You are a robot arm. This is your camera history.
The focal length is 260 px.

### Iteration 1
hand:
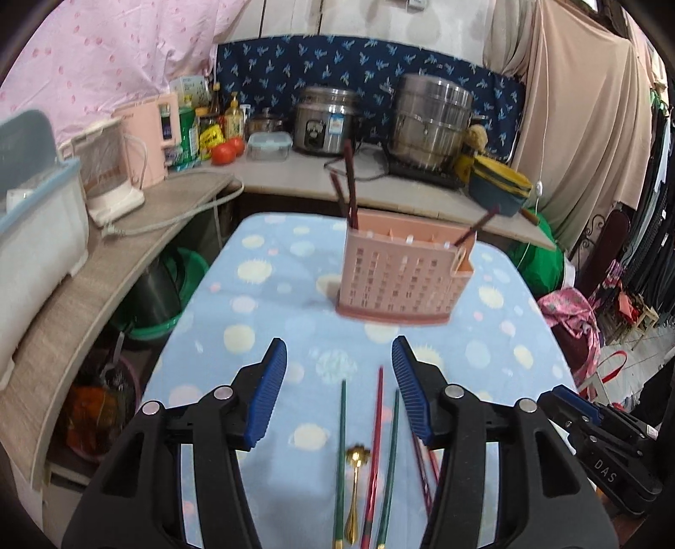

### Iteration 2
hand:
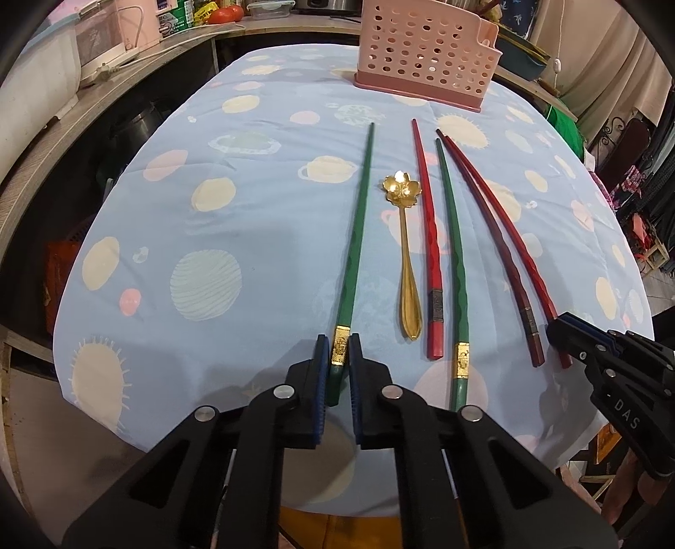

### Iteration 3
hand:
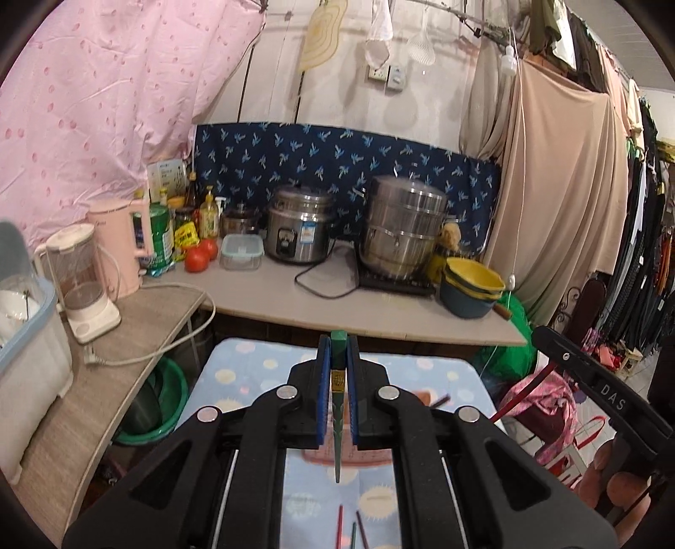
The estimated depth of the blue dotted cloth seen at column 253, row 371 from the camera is 52.6 cm.
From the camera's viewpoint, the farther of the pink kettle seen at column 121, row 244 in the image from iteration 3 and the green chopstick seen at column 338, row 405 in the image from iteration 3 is the pink kettle.
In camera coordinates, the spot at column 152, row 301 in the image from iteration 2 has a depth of 12.9 cm.
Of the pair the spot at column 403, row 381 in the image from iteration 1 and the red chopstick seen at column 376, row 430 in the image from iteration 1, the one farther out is the red chopstick seen at column 376, row 430 in the image from iteration 1.
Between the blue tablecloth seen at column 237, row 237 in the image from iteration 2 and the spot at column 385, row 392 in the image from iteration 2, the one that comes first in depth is the spot at column 385, row 392 in the image from iteration 2.
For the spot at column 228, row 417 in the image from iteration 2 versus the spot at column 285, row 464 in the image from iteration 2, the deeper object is the spot at column 285, row 464 in the image from iteration 2.
